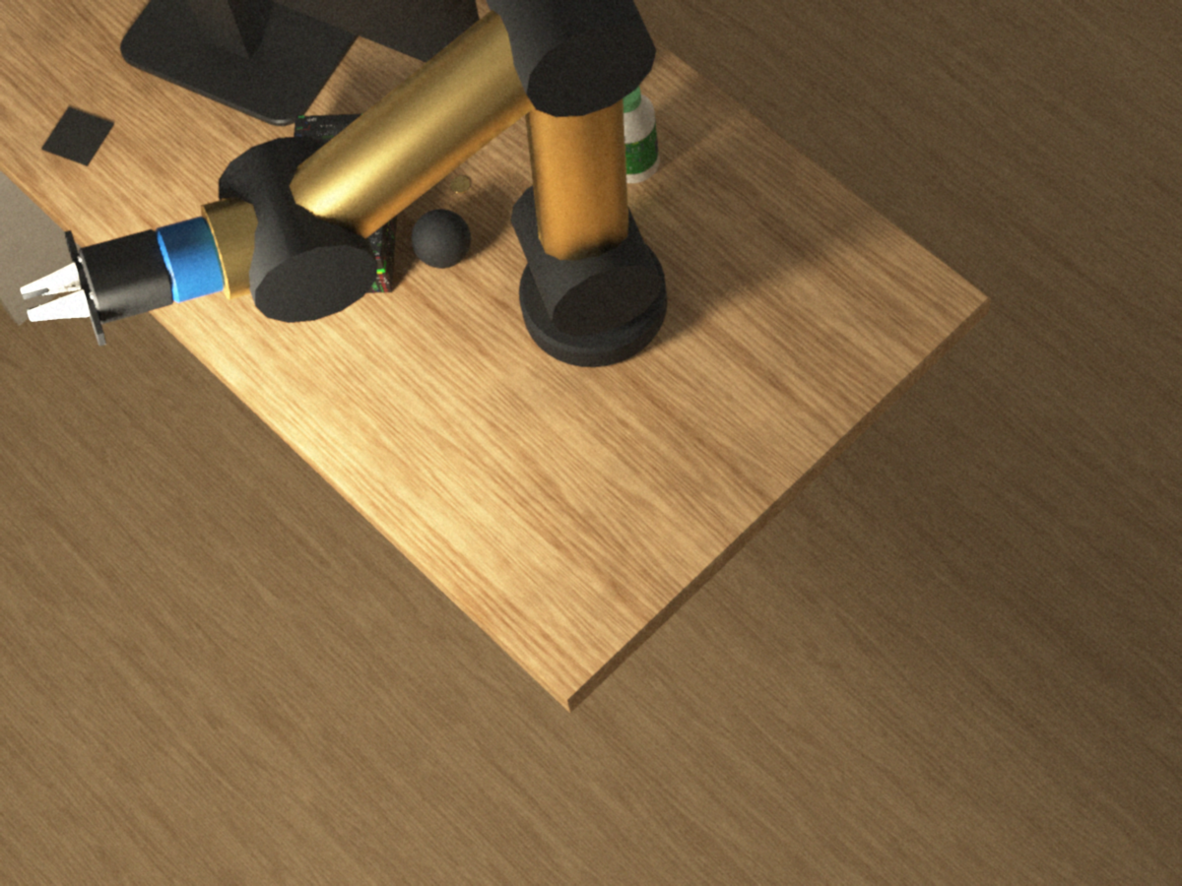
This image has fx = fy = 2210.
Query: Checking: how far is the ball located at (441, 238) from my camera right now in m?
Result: 2.08 meters
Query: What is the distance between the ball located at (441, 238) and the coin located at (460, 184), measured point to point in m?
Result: 0.11 meters
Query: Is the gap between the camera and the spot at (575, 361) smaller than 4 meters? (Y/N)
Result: Y
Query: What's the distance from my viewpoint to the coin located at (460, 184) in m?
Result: 2.16 meters
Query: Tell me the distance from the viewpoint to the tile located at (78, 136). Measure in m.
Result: 2.23 meters
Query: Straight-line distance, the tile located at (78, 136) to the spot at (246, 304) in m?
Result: 0.28 meters
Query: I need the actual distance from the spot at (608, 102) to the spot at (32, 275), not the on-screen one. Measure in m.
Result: 1.48 meters
